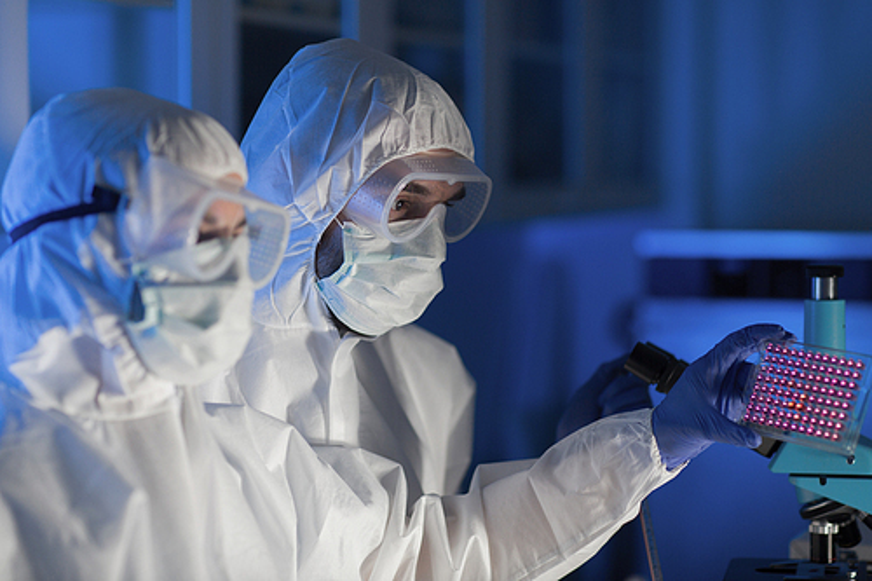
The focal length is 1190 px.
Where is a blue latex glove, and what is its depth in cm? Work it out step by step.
Location: (712, 398)
Edges: (665, 463), (768, 325)
Size in pixels = sqrt((768 - 665)^2 + (463 - 325)^2) = 172 px
Physical size ≈ 17.4 cm
Depth = focal length * physical size / size in pixels = 1190 * 17.4 / 172 = 120.4 cm
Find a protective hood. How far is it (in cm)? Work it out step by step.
Location: (337, 150)
Edges: (257, 318), (389, 56)
Size in pixels = sqrt((389 - 257)^2 + (318 - 56)^2) = 293 px
Physical size ≈ 31.9 cm
Depth = focal length * physical size / size in pixels = 1190 * 31.9 / 293 = 129.6 cm
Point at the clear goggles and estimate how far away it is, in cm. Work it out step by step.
Location: (201, 225)
Edges: (129, 205), (285, 246)
Size in pixels = sqrt((285 - 129)^2 + (246 - 205)^2) = 161 px
Physical size ≈ 13.2 cm
Depth = focal length * physical size / size in pixels = 1190 * 13.2 / 161 = 97.6 cm
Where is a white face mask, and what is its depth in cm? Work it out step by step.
Location: (192, 314)
Edges: (157, 374), (241, 236)
Size in pixels = sqrt((241 - 157)^2 + (374 - 236)^2) = 162 px
Physical size ≈ 13.5 cm
Depth = focal length * physical size / size in pixels = 1190 * 13.5 / 162 = 99.2 cm
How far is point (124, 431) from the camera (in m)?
1.01
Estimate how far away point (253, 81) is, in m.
1.55
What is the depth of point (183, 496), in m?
1.02
